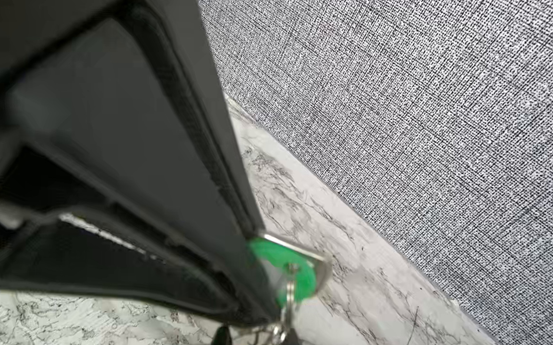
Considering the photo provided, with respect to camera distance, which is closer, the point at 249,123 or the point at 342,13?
the point at 342,13

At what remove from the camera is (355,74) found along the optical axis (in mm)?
617

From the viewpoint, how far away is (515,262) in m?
0.558

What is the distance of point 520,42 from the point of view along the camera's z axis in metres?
0.474

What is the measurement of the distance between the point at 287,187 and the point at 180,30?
54.8cm

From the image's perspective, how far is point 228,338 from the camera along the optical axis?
86 mm

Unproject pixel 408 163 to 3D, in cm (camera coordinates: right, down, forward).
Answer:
(24.0, -1.7, 60.8)

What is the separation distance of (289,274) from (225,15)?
0.766m

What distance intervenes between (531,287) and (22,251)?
2.265ft

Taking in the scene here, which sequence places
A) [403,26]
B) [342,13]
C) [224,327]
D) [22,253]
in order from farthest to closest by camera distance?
[342,13], [403,26], [224,327], [22,253]

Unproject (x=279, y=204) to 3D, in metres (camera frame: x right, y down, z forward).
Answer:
(0.003, 0.051, 0.561)

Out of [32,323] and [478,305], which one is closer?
[32,323]

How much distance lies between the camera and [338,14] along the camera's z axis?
1.968 ft

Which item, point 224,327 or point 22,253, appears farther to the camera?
point 224,327

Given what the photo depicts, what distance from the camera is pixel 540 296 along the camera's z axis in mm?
550

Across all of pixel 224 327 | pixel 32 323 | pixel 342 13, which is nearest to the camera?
pixel 224 327

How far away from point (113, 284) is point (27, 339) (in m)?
0.302

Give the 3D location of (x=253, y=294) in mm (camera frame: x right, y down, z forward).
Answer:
(-6, 27, 79)

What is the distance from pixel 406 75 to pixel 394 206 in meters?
0.232

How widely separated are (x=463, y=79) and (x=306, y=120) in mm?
291

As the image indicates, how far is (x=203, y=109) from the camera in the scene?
0.063 meters

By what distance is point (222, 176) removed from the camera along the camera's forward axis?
7.0cm

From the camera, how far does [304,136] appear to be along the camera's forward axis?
2.327ft
